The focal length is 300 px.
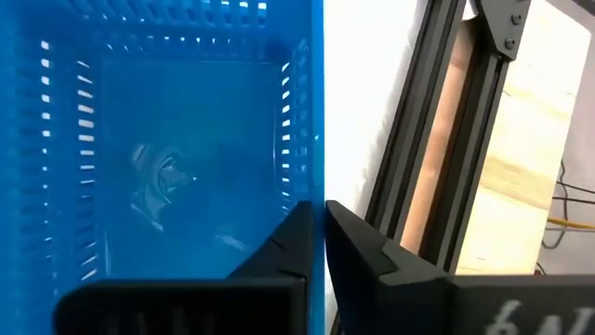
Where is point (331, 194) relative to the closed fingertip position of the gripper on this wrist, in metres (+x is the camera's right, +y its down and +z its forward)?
(0.015, 0.001, 0.110)

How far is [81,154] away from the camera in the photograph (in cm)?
16.1

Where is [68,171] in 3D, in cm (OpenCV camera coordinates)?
(-11.5, 0.2, 15.2)

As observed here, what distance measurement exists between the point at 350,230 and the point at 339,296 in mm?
20

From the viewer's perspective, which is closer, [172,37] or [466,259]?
[172,37]

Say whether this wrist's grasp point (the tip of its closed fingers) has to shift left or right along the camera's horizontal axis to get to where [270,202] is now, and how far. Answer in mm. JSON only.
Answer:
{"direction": "left", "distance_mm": 26}

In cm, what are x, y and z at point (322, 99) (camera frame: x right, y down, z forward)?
(0.9, -2.4, 10.7)

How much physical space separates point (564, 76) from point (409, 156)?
0.651ft

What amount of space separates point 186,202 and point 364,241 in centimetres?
13.4

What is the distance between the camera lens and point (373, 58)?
0.22m

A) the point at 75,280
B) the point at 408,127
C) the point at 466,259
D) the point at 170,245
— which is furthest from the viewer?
the point at 466,259

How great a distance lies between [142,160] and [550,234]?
1.91 m

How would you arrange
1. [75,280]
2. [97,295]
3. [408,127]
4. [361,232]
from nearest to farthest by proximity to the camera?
[97,295]
[361,232]
[75,280]
[408,127]

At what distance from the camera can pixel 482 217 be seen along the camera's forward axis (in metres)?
0.26

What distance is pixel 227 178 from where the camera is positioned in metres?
0.18

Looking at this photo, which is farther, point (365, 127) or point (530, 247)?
point (530, 247)

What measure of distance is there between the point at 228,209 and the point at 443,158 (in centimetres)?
17.4

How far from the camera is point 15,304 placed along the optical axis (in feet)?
0.41

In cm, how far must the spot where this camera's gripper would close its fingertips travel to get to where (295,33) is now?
9.2

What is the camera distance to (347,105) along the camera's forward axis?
219mm

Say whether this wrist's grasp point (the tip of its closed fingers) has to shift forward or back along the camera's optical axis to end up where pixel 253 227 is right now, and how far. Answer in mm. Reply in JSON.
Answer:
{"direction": "forward", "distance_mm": 79}

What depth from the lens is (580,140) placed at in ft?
4.93

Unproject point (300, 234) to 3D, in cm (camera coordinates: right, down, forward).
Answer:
(0.1, 1.7, 7.9)

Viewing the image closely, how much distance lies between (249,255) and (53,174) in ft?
0.36

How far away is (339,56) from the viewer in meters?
0.22

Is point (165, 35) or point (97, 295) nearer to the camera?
point (97, 295)

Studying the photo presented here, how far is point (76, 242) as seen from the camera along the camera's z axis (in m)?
0.16
